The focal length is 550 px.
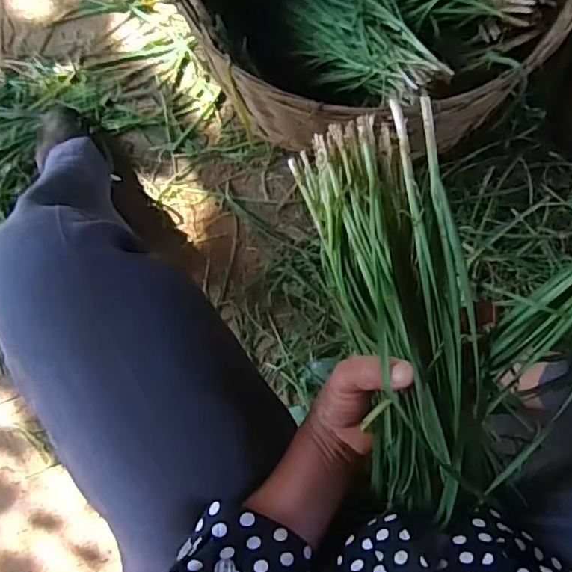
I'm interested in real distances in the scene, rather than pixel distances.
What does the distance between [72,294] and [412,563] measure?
0.287 meters

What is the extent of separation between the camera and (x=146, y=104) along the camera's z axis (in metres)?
0.853

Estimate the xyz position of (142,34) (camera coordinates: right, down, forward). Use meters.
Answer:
(-0.202, -0.352, 0.867)

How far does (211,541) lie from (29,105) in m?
0.719

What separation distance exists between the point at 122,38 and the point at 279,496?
0.729 meters

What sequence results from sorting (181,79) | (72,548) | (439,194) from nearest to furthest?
(439,194)
(72,548)
(181,79)

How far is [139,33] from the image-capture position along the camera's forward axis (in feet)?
2.849

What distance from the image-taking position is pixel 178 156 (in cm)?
84.7

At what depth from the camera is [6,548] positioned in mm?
784

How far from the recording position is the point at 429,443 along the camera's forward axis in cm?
37.8

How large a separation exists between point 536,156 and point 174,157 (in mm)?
515

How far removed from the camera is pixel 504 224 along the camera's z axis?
76.8cm

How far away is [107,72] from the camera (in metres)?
0.861

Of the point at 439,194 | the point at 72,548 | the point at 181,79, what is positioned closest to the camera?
the point at 439,194

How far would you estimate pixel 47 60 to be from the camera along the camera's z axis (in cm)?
86.6

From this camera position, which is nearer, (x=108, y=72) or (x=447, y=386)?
(x=447, y=386)

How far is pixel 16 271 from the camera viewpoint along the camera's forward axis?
0.367 metres

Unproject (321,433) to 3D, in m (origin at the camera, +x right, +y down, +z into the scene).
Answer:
(0.028, 0.117, 0.419)

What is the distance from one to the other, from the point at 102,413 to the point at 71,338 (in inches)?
2.20

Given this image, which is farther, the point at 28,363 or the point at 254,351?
the point at 254,351

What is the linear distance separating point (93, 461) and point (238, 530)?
11.5 centimetres

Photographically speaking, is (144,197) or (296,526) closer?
(296,526)

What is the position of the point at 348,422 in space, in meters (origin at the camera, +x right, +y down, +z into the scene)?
(0.048, 0.105, 0.403)
